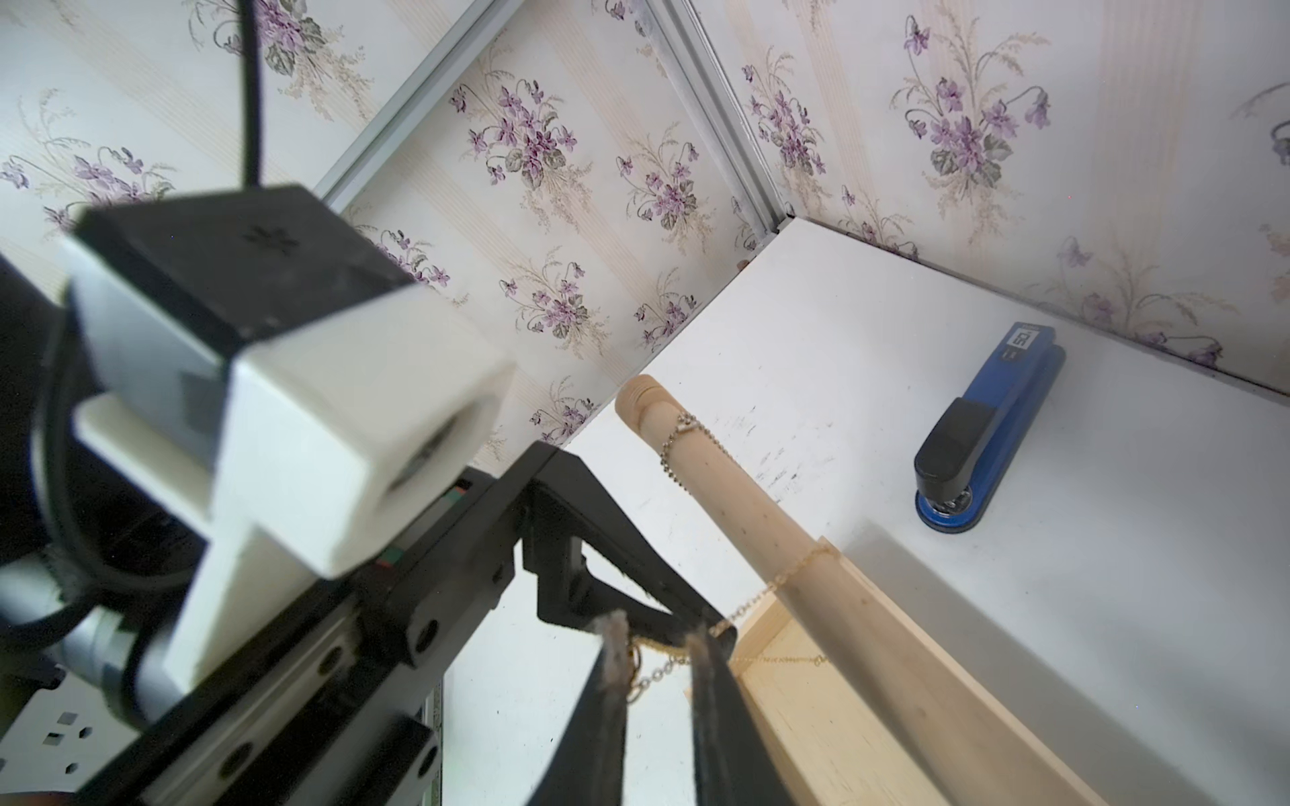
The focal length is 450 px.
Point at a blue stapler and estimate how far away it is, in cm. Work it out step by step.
Location: (965, 455)
Endpoints: (927, 525), (1035, 325)
Size in the image = sqrt((1035 - 927)^2 + (525 - 325)^2) = 227 px
Actual size ≈ 15.4 cm
Distance = focal length * actual size / size in the image = 450 * 15.4 / 227 = 30.5 cm
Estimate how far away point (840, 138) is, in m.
0.459
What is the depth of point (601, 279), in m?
0.661
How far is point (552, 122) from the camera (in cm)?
54.9
